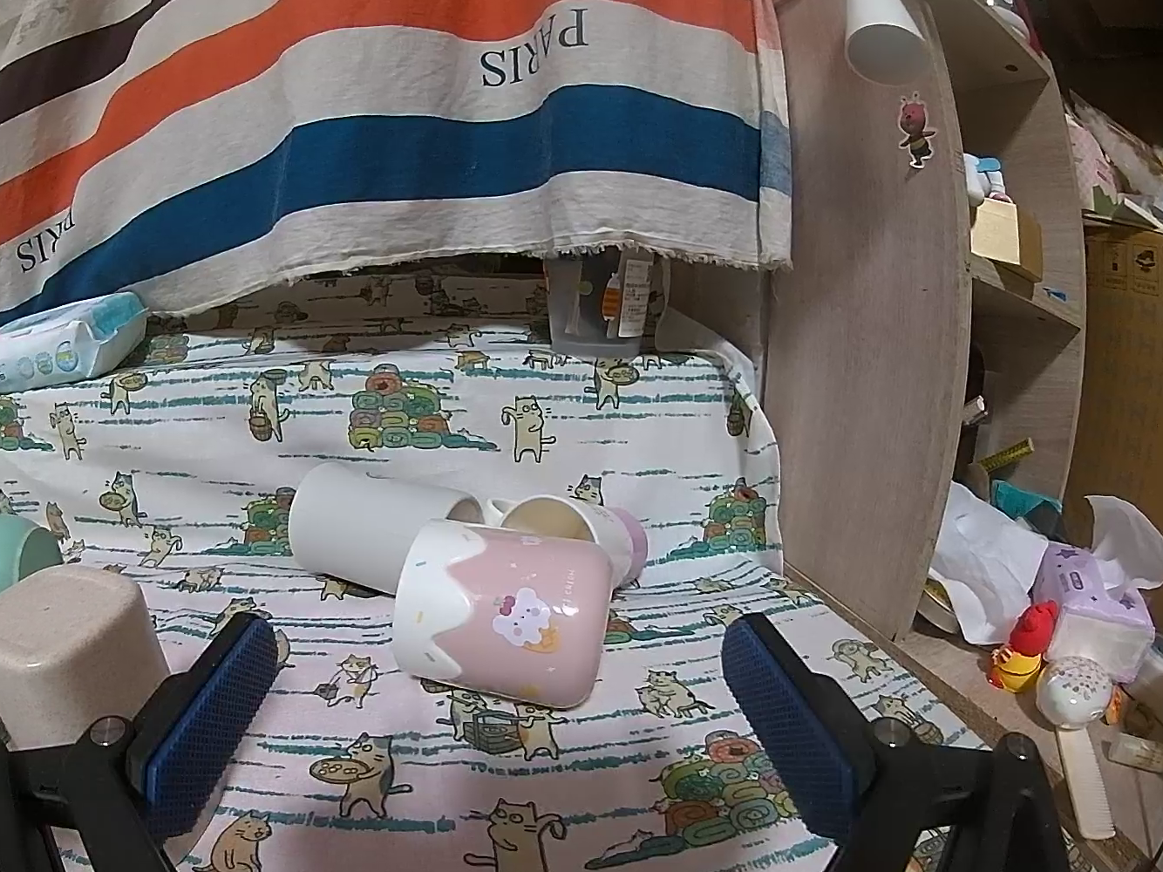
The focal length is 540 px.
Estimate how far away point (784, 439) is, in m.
0.40
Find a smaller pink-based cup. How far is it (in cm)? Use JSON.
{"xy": [493, 610], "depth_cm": 22.3}
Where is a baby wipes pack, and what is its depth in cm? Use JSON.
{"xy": [82, 338], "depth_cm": 33.5}
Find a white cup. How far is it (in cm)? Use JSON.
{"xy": [353, 524], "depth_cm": 32.7}
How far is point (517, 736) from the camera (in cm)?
23.2
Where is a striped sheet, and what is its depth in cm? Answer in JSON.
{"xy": [198, 91], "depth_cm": 31.5}
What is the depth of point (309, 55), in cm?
28.5
